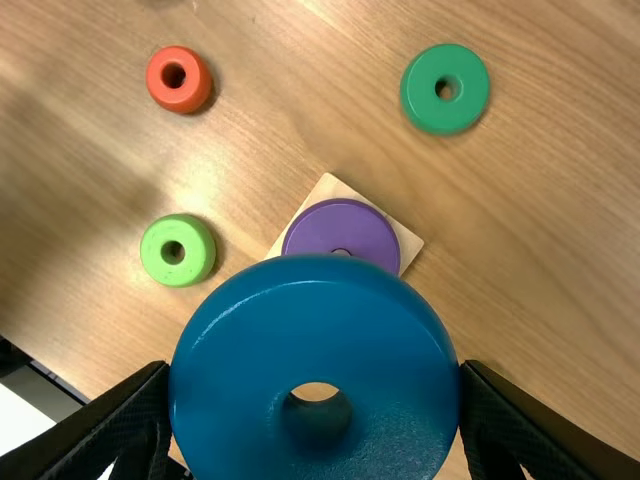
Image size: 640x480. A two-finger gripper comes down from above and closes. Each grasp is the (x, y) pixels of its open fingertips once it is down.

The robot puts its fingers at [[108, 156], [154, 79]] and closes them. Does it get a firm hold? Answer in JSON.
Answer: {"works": false, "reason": "finger_hits_object"}

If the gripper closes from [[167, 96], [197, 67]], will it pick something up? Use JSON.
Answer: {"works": false, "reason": "too_narrow"}

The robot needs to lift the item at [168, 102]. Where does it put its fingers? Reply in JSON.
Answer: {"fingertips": [[159, 122], [210, 44]]}

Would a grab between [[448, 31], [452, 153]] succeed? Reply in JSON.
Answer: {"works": true}

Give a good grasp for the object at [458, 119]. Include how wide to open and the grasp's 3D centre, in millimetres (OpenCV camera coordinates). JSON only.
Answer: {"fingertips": [[400, 50], [477, 136]], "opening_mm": 80, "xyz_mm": [87, -102, 266]}

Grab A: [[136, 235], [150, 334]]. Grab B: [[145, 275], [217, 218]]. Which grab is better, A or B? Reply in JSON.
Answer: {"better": "B", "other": "slips"}

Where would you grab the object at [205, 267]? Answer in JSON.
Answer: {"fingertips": [[164, 202], [201, 296]]}

